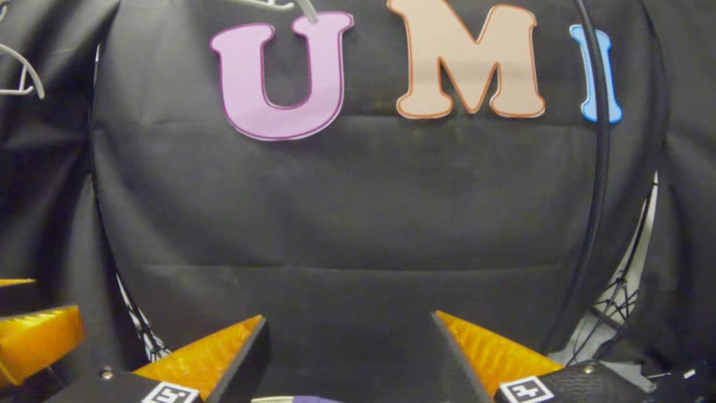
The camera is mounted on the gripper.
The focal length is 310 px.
What distance separates the spot at (285, 231) from the camera (cm)? Answer: By my estimate, the spot at (285, 231) is 59.7 cm from the camera.
Not the pixel distance, the real one: how far is the spot at (285, 231) from the spot at (350, 349) (cm)? Answer: A straight line from the spot at (285, 231) to the spot at (350, 349) would be 37.7 cm long.
Not the pixel distance, the real one: how far is the spot at (440, 220) from the spot at (474, 154) (cm)? Answer: In the real scene, the spot at (440, 220) and the spot at (474, 154) are separated by 16.9 cm, point to point.
Verify: the spot at (518, 387) has smaller depth from the camera than the spot at (474, 154). True or false? Answer: true
